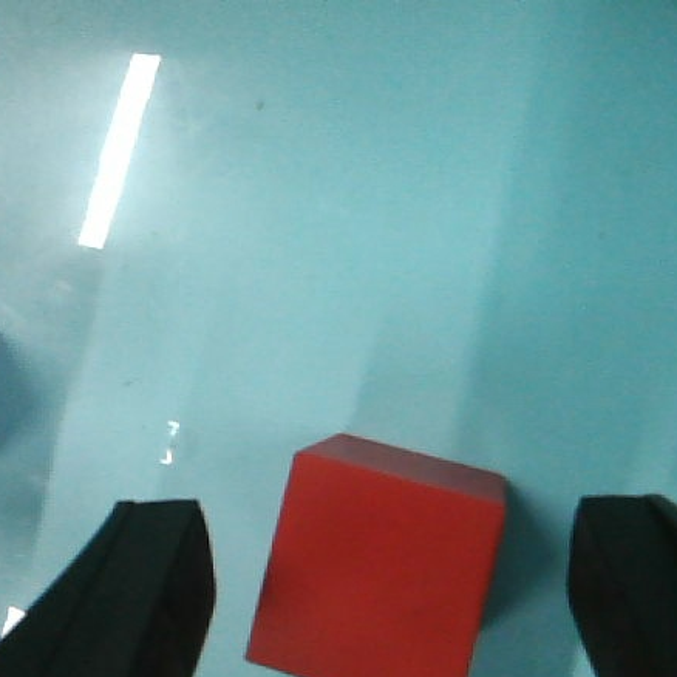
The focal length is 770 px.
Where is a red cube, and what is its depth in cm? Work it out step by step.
Position in the image: (381, 588)
Edges: (273, 548), (486, 601)
Size in pixels = sqrt((486 - 273)^2 + (601 - 548)^2) = 219 px
Physical size ≈ 3.4 cm
Distance = focal length * physical size / size in pixels = 770 * 3.4 / 219 = 12.0 cm
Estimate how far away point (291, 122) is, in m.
0.16
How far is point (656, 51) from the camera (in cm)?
15.2
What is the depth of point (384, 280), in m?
0.16
